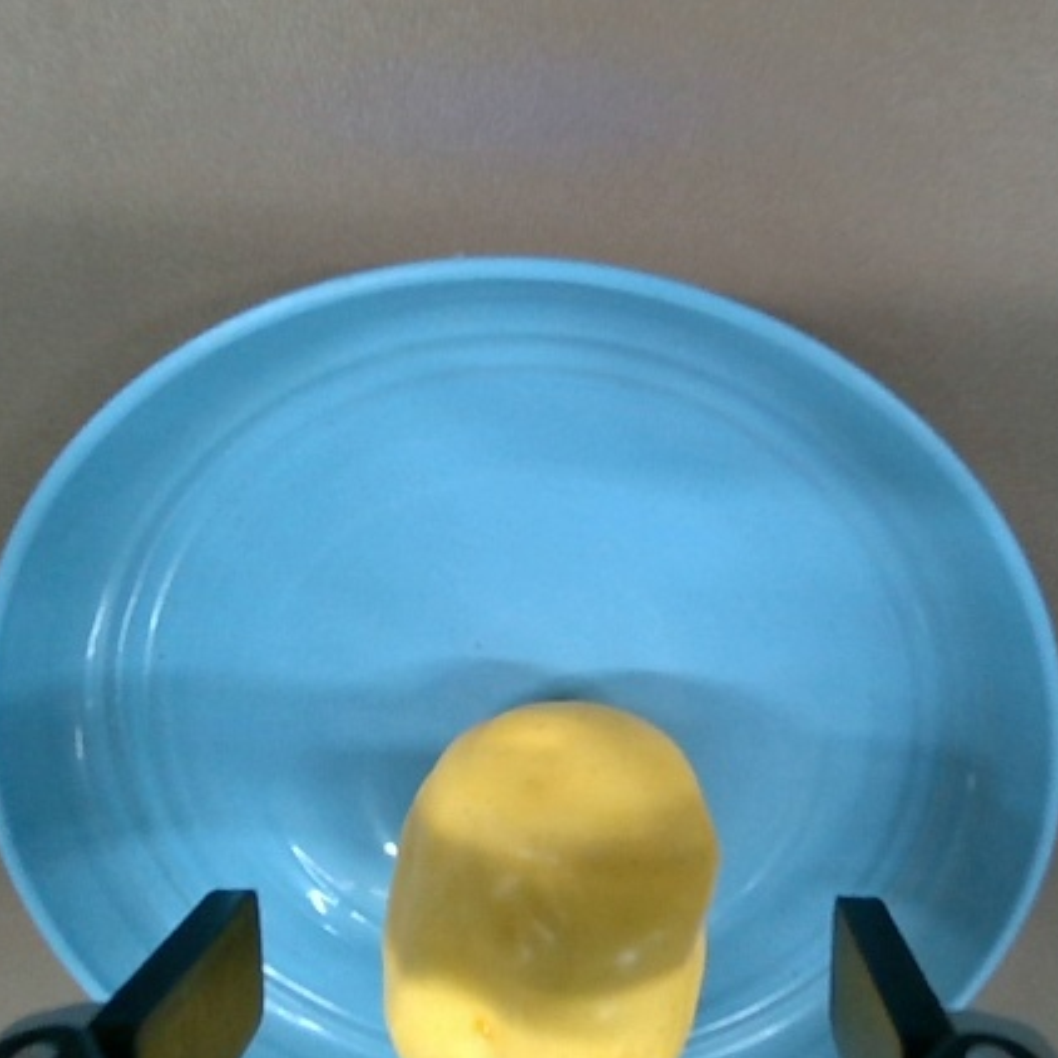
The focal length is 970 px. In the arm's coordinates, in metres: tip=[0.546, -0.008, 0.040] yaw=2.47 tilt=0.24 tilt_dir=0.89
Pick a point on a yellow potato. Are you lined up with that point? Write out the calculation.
Yellow potato: at (560, 848)
Spot straight below the gripper: (556, 916)
Gap right in the picture ≈ 0.002 m
Gap up in the picture ≈ 0.014 m
Picture right, in the arm's axes = (cos(yaw), sin(yaw)) = (cos(2.47), sin(2.47)) = (-0.783, 0.622)
Picture up, in the arm's axes = (-sin(yaw), cos(yaw)) = (-0.622, -0.783)
Move = gap right * picture right + gap up * picture up = 0.002 * (-0.783, 0.622) + 0.014 * (-0.622, -0.783) = (-0.010, -0.010) m
Target = tip + move = (0.546, -0.008) + (-0.010, -0.010) = (0.536, -0.018) m
Distance to move = sqrt((-0.010)^2 + (-0.010)^2) = 0.014 m
Lined up (within 0.02 m)? 0.014 < 0.02, so yes
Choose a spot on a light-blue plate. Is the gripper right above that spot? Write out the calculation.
Light-blue plate: at (422, 497)
Spot straight below the gripper: (556, 916)
Gap right in the picture ≈ -0.023 m
Gap up in the picture ≈ 0.063 m
Picture right, in the arm's axes = (cos(yaw), sin(yaw)) = (cos(2.47), sin(2.47)) = (-0.783, 0.622)
Picture up, in the arm's axes = (-sin(yaw), cos(yaw)) = (-0.622, -0.783)
Move = gap right * picture right + gap up * picture up = -0.023 * (-0.783, 0.622) + 0.063 * (-0.622, -0.783) = (-0.021, -0.064) m
Target = tip + move = (0.546, -0.008) + (-0.021, -0.064) = (0.525, -0.072) m
Distance to move = sqrt((-0.021)^2 + (-0.064)^2) = 0.067 m
Lined up (within 0.02 m)? 0.067 >= 0.02, so no
